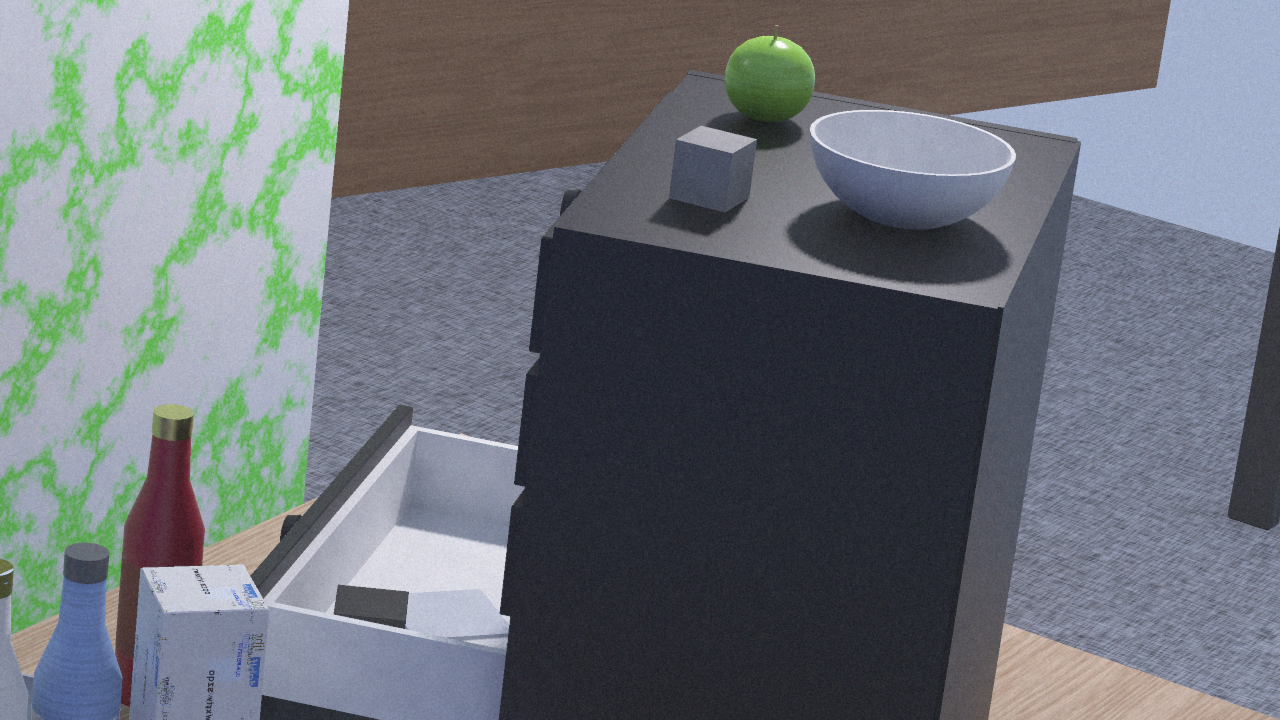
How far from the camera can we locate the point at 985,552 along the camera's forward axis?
272.1 centimetres

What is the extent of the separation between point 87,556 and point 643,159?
470 mm

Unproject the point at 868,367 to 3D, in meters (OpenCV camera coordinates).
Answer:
(0.148, 0.005, 2.534)

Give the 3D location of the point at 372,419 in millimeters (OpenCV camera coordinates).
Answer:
(-407, 91, 5946)

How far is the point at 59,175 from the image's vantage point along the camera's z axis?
320.7 cm

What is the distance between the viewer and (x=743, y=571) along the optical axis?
8.533 ft

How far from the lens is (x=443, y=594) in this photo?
114.84 inches

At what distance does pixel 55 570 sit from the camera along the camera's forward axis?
3358 millimetres

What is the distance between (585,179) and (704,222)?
4.581 meters

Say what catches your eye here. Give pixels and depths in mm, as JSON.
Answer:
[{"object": "cube", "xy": [712, 168], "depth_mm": 2618}, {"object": "tile", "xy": [455, 615], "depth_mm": 2884}]

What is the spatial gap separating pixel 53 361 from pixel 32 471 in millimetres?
97

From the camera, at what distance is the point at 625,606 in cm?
262.9

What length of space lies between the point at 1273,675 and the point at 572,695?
115.54 inches

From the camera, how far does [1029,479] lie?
6024 mm

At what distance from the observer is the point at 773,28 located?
744.0 cm

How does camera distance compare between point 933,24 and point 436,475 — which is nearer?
point 436,475

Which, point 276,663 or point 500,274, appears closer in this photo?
point 276,663

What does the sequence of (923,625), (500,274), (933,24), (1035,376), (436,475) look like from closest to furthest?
(923,625)
(1035,376)
(436,475)
(500,274)
(933,24)
